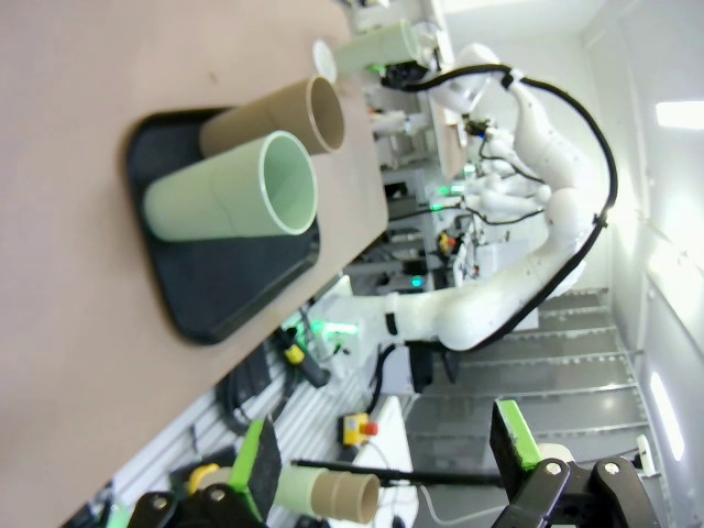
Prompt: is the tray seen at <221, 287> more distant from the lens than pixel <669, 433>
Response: No.

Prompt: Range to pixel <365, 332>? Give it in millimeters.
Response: 936 millimeters.

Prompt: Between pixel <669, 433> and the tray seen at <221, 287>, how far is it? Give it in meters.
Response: 3.607 meters.

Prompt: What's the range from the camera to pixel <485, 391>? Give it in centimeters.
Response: 406.6 centimeters.

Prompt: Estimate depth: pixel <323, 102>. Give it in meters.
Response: 0.426 meters.

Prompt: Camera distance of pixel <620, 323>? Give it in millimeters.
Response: 4070 millimeters.

